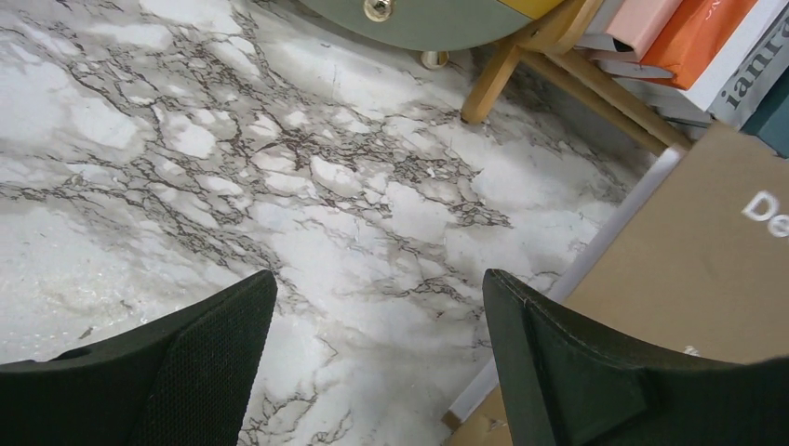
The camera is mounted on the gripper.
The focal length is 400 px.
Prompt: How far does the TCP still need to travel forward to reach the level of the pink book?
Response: About 17.1 centimetres

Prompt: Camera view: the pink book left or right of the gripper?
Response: Right

